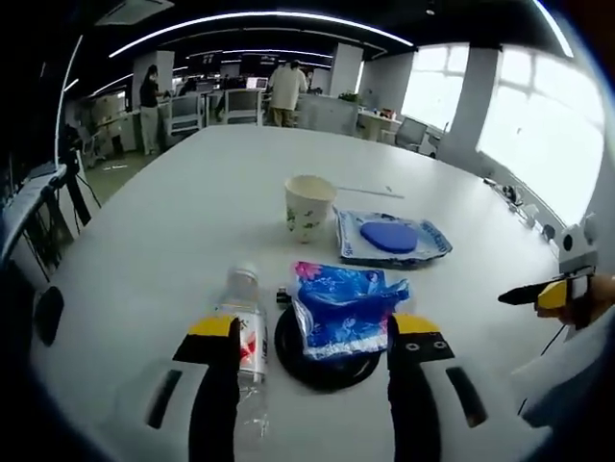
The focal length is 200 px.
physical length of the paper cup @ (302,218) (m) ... 0.095
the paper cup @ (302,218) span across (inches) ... 2.3
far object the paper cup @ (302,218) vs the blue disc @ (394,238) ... blue disc
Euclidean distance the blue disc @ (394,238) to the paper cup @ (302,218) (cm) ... 16.0
